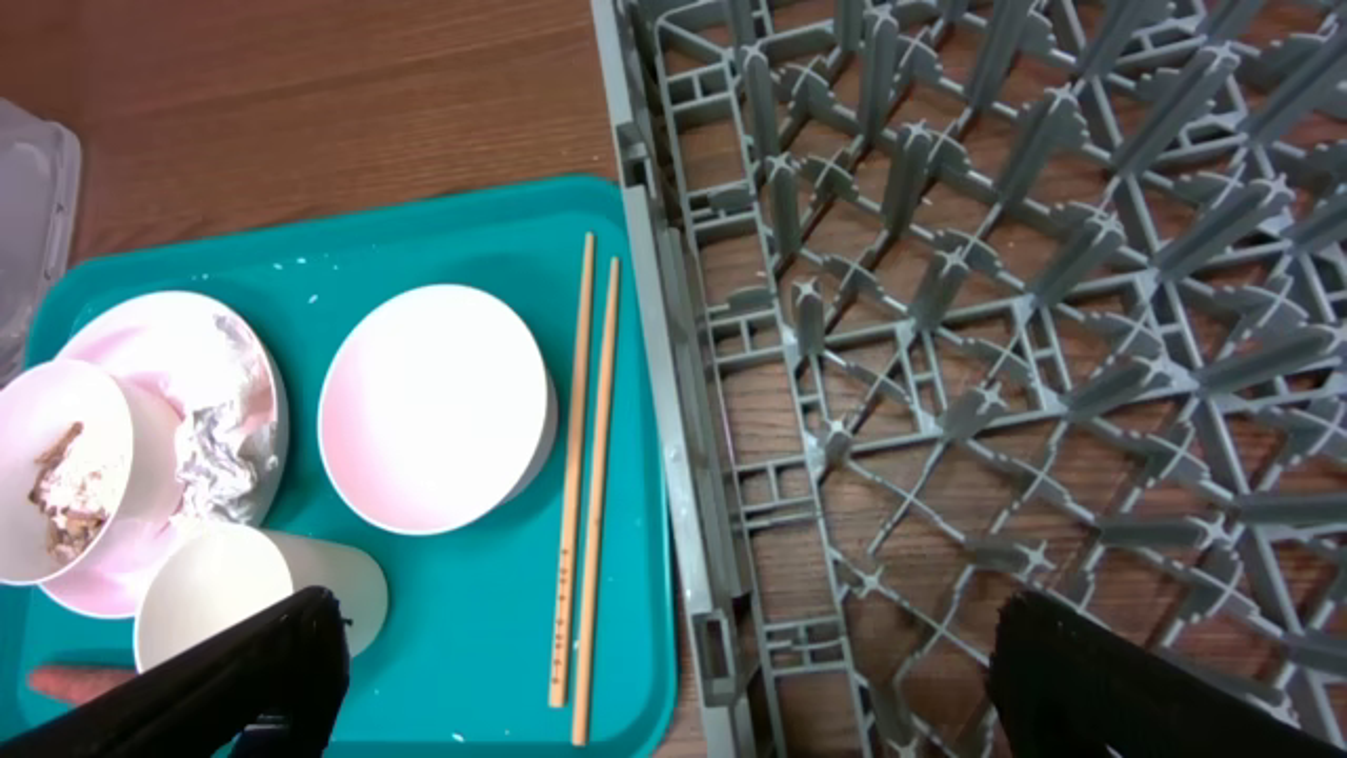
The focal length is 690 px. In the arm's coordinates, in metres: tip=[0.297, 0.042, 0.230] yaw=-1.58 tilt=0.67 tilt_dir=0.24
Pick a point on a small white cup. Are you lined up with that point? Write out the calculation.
Small white cup: pixel (240, 567)
Where the gripper would land, going straight down: (767, 555)
Offset right in the picture ~ -0.217 m
Offset up in the picture ~ -0.005 m
Picture right, in the arm's axes = (cos(yaw), sin(yaw)) = (cos(-1.58), sin(-1.58)) = (-0.009, -1.000)
Picture up, in the arm's axes = (-sin(yaw), cos(yaw)) = (1.000, -0.009)
Move = offset right * picture right + offset up * picture up = -0.217 * (-0.009, -1.000) + (-0.005) * (1.000, -0.009) = (-0.003, 0.217) m
New position = tip + move = (0.297, 0.042) + (-0.003, 0.217) = (0.294, 0.259) m
Distance to move = sqrt((-0.003)**2 + 0.217**2) = 0.217 m
Lined up (within 0.02 m)? 0.217 >= 0.02, so no
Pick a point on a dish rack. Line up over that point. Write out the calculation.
Dish rack: pixel (990, 203)
Where the gripper would land, going straight down: (767, 555)
Offset right in the picture ~ 0.112 m
Offset up in the picture ~ 0.166 m
Picture right, in the arm's axes = (cos(yaw), sin(yaw)) = (cos(-1.58), sin(-1.58)) = (-0.009, -1.000)
Picture up, in the arm's axes = (-sin(yaw), cos(yaw)) = (1.000, -0.009)
Move = offset right * picture right + offset up * picture up = 0.112 * (-0.009, -1.000) + 0.166 * (1.000, -0.009) = (0.165, -0.113) m
New position = tip + move = (0.297, 0.042) + (0.165, -0.113) = (0.462, -0.071) m
Distance to move = sqrt(0.165**2 + (-0.113)**2) = 0.200 m
Already lined up (within 0.02 m)? 0.200 >= 0.02, so no
